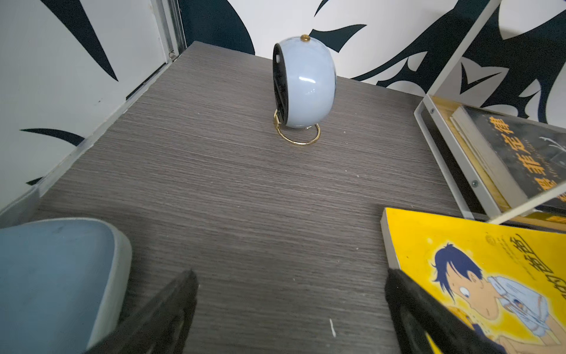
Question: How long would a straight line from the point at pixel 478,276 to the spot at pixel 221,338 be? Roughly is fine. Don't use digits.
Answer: Twenty-two centimetres.

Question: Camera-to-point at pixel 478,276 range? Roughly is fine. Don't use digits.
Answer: Seventeen centimetres.

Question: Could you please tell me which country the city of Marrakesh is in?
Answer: Morocco

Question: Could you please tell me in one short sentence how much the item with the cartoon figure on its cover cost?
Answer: I'm afraid the photo can't tell us its price.

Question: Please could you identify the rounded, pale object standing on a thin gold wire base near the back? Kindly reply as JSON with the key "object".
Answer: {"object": "table clock"}

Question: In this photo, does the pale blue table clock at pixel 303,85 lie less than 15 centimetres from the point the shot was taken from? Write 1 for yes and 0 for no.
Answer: 0

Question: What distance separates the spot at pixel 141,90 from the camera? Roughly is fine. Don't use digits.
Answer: Thirty-three centimetres.

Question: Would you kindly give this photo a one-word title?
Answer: Tabletop

